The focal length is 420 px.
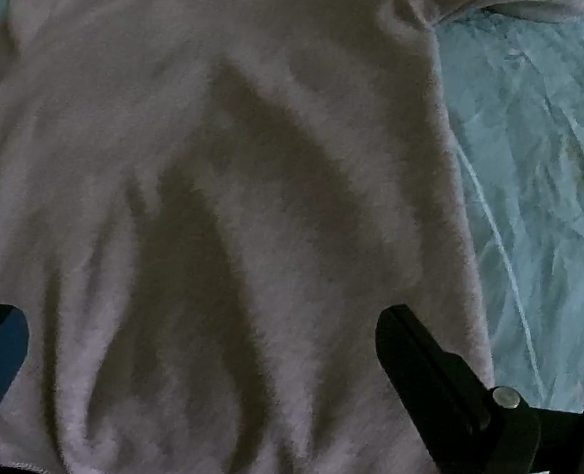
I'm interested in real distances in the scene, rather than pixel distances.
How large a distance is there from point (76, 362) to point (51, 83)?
0.955ft

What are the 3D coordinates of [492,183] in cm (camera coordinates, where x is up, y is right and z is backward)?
(2.4, 10.4, -19.6)

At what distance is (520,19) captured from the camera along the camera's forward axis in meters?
0.271

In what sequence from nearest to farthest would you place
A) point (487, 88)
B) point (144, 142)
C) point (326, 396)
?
point (326, 396)
point (487, 88)
point (144, 142)

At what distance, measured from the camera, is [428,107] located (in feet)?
0.757

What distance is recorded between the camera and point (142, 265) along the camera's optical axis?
0.247m

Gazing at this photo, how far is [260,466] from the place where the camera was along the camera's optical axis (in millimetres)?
172

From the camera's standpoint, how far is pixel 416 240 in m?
0.194

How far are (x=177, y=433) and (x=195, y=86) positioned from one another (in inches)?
10.00

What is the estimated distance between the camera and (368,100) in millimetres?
249

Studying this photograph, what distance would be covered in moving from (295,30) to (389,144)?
0.155 metres

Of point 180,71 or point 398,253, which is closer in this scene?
point 398,253

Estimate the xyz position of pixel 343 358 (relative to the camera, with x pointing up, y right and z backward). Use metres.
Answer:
(-0.054, 0.024, -0.179)

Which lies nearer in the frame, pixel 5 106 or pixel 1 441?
pixel 1 441

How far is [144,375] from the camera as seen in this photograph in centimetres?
20.8

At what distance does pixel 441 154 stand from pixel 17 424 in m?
0.297

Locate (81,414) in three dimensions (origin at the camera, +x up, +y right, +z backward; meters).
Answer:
(-0.105, -0.113, -0.200)

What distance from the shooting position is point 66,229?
266 mm

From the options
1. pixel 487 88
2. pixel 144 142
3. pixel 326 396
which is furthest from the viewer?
pixel 144 142

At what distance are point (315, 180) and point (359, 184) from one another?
2.7cm

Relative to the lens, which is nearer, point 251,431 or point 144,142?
point 251,431

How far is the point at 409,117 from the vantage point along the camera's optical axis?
0.759 feet
